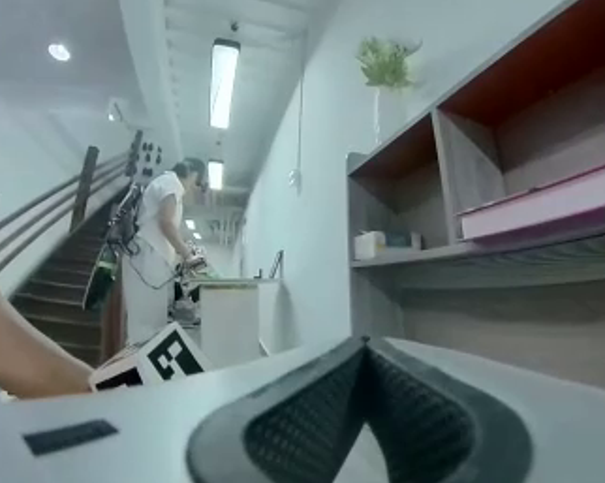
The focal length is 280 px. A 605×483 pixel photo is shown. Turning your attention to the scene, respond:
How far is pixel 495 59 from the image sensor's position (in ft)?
0.795

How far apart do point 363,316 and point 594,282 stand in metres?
0.446

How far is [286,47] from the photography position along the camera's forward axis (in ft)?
6.755

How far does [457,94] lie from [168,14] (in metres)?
2.424

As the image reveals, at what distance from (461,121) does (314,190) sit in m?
1.015

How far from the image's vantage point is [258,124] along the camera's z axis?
3270mm

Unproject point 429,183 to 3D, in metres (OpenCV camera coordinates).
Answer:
(0.261, -0.119, 0.537)

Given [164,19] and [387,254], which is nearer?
[387,254]

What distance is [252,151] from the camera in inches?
155.11

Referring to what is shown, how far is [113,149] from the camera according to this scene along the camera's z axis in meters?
4.567

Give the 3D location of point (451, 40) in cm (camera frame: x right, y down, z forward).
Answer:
(31.1, -43.8, 46.3)

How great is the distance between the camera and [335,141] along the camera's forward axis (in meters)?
1.123

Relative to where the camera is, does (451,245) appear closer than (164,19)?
Yes

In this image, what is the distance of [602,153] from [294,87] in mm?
2150

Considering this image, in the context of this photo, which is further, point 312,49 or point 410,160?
point 312,49

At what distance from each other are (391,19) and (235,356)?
5.297 ft

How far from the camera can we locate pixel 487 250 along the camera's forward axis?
0.285 m

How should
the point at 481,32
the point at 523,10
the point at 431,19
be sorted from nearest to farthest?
1. the point at 523,10
2. the point at 481,32
3. the point at 431,19

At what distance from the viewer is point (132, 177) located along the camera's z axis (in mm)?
5092

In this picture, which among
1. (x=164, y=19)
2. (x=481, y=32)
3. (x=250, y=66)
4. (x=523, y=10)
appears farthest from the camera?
(x=250, y=66)

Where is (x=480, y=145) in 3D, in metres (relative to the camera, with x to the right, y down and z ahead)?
(0.270, -0.145, 0.361)

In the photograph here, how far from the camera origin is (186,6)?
1.671 m

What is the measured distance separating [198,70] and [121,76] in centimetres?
189.8
